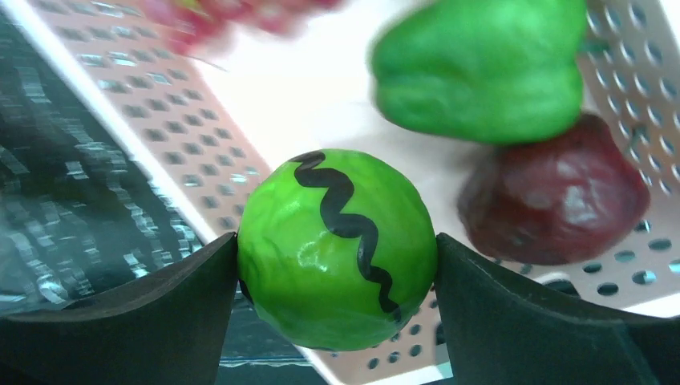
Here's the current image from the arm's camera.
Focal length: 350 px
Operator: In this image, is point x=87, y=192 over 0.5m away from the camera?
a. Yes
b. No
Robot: b.
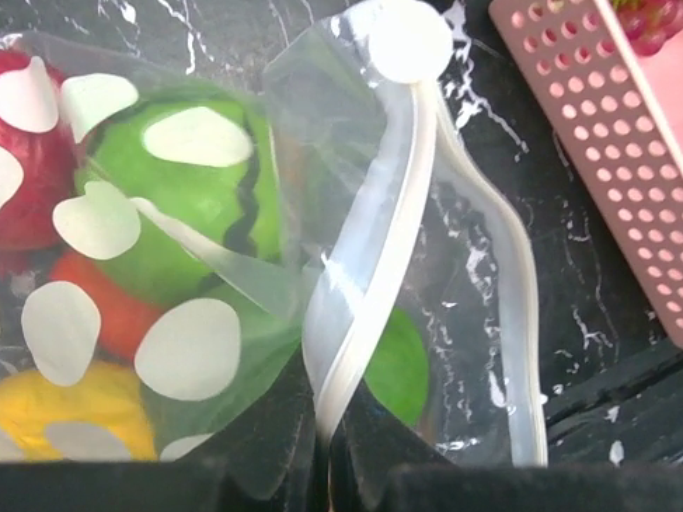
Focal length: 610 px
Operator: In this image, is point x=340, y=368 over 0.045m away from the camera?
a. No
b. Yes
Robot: b.
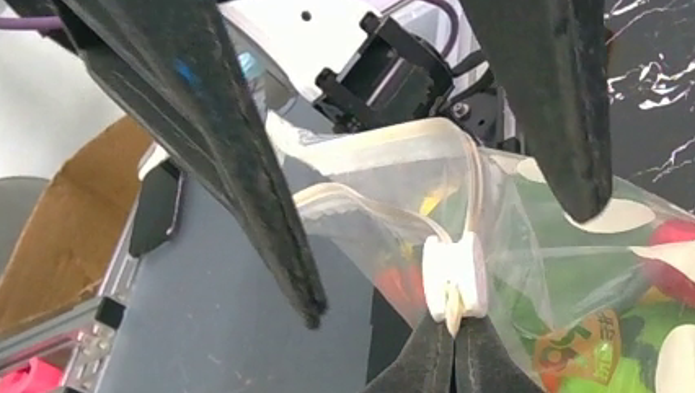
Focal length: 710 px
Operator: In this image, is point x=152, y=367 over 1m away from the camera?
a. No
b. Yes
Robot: a.
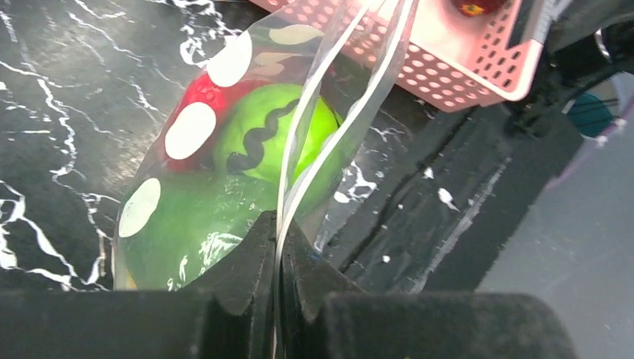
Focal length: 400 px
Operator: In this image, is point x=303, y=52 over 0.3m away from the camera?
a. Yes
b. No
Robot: b.
